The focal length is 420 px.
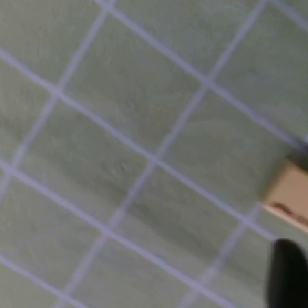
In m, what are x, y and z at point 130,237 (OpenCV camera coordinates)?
(-0.011, 0.040, 0.197)

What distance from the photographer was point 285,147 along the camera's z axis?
0.18 meters

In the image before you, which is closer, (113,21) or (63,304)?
(113,21)

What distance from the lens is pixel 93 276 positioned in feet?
0.67

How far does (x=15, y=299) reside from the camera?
21.2 centimetres

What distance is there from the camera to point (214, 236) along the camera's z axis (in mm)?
193

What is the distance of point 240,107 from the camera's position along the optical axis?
178mm

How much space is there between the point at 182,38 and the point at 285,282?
0.11 metres

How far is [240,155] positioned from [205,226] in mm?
37

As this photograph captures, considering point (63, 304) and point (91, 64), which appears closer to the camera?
point (91, 64)

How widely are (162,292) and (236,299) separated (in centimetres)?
3.6

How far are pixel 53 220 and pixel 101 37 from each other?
0.283ft

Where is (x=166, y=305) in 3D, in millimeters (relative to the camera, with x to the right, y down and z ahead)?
(6, 74, 205)

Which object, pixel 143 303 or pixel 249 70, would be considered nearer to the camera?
pixel 249 70

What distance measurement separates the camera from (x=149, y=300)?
20.5 centimetres

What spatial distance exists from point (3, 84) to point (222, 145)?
98 millimetres

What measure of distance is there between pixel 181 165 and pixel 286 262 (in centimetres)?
9.2

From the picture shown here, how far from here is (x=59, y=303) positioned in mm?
210

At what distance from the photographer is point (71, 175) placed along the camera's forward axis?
0.19 metres

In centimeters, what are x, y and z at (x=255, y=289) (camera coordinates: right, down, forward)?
(4.8, 6.4, 19.7)

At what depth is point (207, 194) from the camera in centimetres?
18.8
